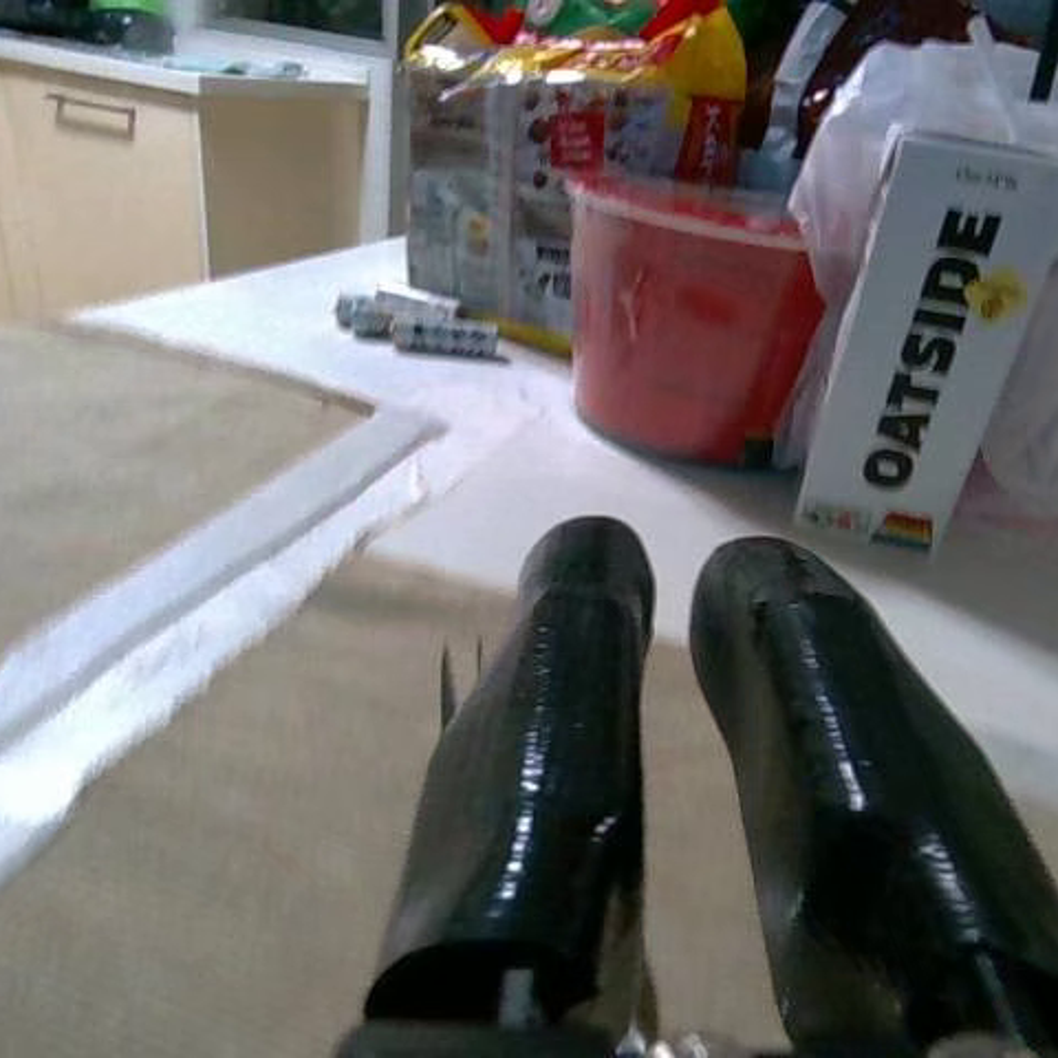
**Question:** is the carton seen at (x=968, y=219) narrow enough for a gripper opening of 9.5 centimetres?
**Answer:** yep

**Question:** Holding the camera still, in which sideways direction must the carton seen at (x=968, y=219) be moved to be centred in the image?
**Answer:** left

